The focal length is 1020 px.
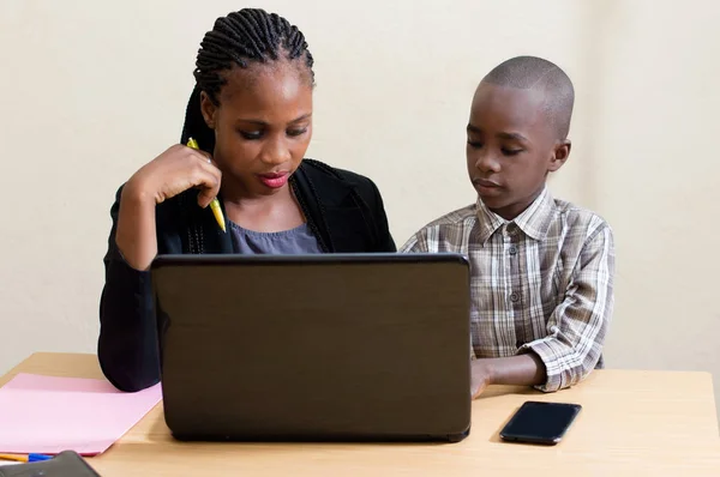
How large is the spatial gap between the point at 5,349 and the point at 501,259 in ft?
5.95

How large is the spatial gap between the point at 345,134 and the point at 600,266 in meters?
1.20

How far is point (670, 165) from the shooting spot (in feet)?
8.36

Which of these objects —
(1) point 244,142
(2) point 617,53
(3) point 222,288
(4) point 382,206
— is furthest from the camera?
(2) point 617,53

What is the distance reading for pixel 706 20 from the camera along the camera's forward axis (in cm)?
246

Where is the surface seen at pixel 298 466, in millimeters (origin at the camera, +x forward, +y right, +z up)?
(1140, -69, -254)

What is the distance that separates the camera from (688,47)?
8.15 feet

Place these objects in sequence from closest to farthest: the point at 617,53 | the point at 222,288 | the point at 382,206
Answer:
1. the point at 222,288
2. the point at 382,206
3. the point at 617,53

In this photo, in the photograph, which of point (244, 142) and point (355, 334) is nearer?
point (355, 334)

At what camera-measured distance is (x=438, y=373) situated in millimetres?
1134

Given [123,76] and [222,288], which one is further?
[123,76]

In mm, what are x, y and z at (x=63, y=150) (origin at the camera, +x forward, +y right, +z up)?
(2760, -800, 237)

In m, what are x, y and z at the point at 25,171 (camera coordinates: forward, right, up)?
(2.79, -0.91, 0.18)

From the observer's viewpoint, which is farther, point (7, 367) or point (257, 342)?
point (7, 367)

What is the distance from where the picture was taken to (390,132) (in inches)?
103

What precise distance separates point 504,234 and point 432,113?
1.00 meters

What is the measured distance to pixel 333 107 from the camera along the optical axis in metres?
2.63

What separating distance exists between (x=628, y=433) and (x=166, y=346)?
1.82 ft

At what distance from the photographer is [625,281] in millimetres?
2641

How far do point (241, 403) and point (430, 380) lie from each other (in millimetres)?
217

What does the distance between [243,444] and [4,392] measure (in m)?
0.42

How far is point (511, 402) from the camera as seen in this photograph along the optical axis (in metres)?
1.34

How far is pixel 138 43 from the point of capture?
2.66m
